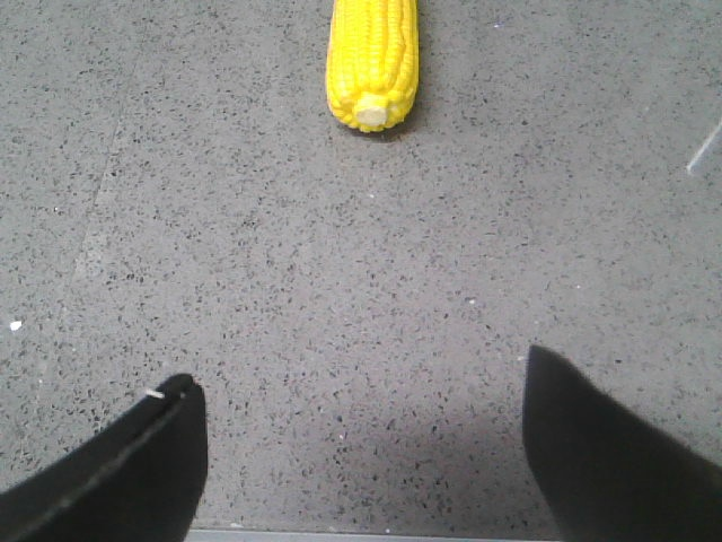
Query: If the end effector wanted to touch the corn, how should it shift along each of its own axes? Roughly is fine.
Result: 0 inches to the right, 3 inches up, 8 inches forward
